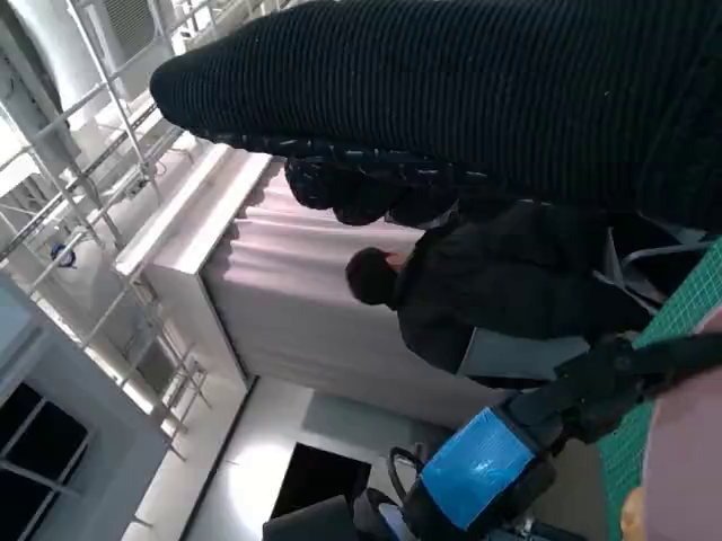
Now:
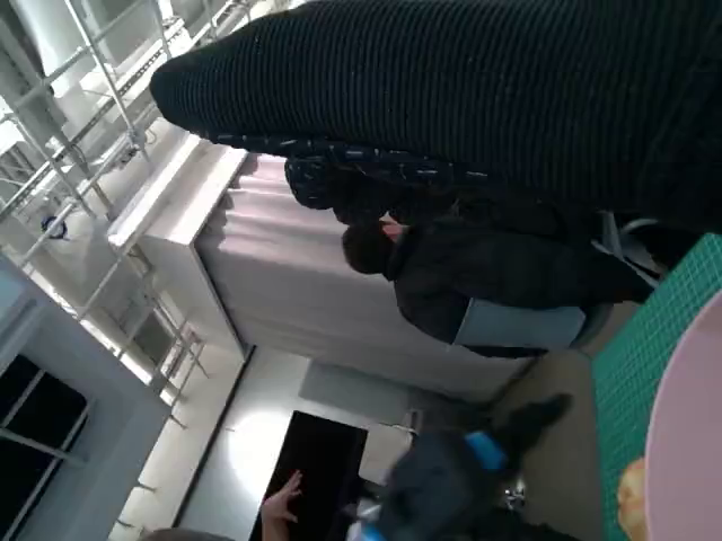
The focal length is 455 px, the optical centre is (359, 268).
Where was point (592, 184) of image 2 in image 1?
on the gripper
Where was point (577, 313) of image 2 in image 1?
[580, 344]
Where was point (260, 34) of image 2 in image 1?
on the gripper
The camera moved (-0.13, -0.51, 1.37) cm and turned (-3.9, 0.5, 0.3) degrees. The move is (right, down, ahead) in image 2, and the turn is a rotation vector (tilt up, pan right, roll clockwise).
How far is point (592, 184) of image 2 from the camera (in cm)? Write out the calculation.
Same point in image 1: it moves with the camera, so can't triangulate
Estimated depth ≈ 6.0 cm
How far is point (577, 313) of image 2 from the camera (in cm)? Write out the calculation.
Same point in image 1: (580, 344)
Lens distortion: small
Without the rotation = (580, 344) rotated by (3.9, -0.5, -0.3) degrees = (573, 311)
Parallax in x = 573 - 577 = -4 px, too small to triangulate
Estimated depth ≈ 119.4 cm
